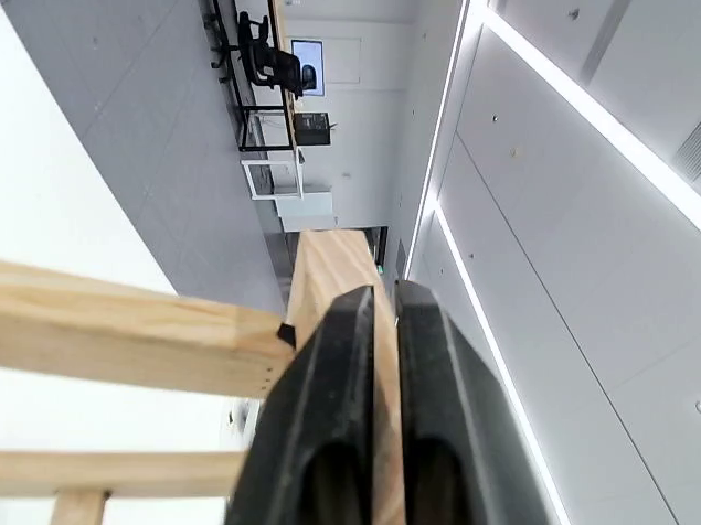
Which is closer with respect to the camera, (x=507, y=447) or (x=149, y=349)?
(x=507, y=447)

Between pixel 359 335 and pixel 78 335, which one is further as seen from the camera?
pixel 78 335

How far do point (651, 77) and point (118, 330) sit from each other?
2202 millimetres

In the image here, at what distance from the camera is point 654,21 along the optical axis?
1468 millimetres

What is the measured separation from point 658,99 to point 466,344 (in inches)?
83.37

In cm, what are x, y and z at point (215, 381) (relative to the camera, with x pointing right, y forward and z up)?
(-4.8, 11.9, -4.2)

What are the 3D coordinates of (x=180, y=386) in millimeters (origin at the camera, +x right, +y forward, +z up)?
(-61, 120, -45)

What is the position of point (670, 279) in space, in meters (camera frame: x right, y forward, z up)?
(1.502, 1.509, -0.080)

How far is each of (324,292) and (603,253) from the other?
2242mm

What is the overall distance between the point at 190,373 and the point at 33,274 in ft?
0.196

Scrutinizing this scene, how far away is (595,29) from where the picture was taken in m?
1.756

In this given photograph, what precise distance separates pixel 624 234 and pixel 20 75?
2233mm

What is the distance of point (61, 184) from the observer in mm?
373

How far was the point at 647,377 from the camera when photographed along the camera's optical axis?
1.633 metres

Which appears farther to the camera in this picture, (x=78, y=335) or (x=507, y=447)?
(x=78, y=335)

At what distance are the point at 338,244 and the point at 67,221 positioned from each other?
1.287ft

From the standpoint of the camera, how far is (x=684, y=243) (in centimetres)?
143.8

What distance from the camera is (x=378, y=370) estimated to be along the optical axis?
0.083 m

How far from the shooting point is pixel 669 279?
1.509 meters

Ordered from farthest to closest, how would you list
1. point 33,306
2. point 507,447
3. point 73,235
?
point 73,235
point 33,306
point 507,447

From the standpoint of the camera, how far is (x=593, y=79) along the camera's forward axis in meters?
1.810

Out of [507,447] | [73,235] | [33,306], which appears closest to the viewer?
[507,447]

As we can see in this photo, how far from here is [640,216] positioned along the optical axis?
5.330 feet
